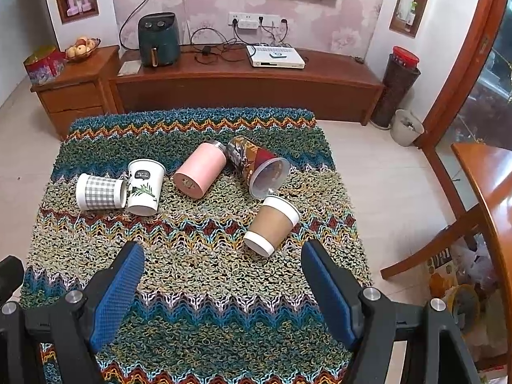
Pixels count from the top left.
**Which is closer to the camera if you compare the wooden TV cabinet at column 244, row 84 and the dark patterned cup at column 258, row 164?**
The dark patterned cup.

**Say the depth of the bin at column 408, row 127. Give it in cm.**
141.5 cm.

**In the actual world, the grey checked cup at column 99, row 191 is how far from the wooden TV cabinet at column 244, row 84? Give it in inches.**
45.4 in.

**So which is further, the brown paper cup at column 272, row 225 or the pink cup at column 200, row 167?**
The pink cup.

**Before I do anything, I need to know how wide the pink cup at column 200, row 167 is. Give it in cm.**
6.4 cm.

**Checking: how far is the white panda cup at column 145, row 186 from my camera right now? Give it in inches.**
16.5 in.

